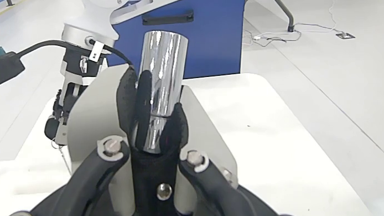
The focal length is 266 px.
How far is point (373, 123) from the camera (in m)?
1.403
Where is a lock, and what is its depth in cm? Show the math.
Location: (159, 88)
Edges: (151, 152), (167, 31)
Size in the image = sqrt((167 - 151)^2 + (152 - 31)^2) = 122 px
Physical size: about 5.7 cm
Distance = focal length * physical size / size in the image = 266 * 5.7 / 122 = 12.4 cm
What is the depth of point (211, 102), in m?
0.652
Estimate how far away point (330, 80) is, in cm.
180.0
